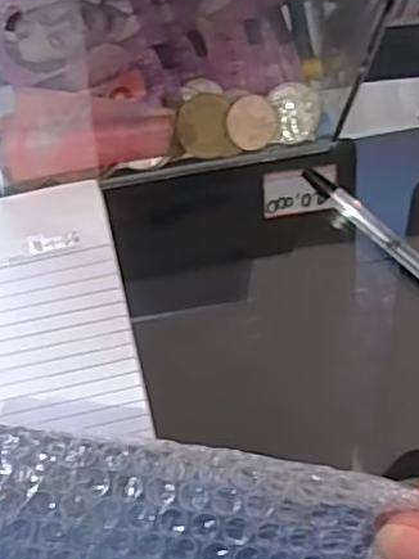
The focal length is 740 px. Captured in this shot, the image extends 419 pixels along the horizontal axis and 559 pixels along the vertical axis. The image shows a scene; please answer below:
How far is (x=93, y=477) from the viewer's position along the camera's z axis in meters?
0.239

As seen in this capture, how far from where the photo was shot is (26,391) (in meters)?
0.301

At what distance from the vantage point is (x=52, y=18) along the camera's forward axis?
29.4cm

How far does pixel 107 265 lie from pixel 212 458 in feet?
0.354

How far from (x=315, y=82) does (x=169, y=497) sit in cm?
18.9

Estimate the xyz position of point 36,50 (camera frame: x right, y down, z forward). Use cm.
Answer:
(-6.9, -8.9, 30.3)

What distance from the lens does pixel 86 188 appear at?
0.318 m

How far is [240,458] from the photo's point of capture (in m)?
0.248

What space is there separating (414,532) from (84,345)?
15.1 cm

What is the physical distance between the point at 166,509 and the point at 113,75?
0.593ft

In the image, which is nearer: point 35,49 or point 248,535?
point 248,535

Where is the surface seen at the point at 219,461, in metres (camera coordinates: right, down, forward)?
(0.003, 0.062, 0.246)

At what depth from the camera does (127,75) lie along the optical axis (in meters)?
0.320

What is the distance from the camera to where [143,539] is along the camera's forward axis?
0.240 m

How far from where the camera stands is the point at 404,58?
0.367m

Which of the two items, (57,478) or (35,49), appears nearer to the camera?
(57,478)

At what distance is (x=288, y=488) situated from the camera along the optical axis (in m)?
0.246

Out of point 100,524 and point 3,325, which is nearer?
point 100,524

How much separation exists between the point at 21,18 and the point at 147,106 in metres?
0.060

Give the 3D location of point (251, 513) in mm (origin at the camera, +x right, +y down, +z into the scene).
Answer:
(14, 80, 243)

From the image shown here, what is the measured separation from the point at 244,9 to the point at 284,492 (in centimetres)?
18.6
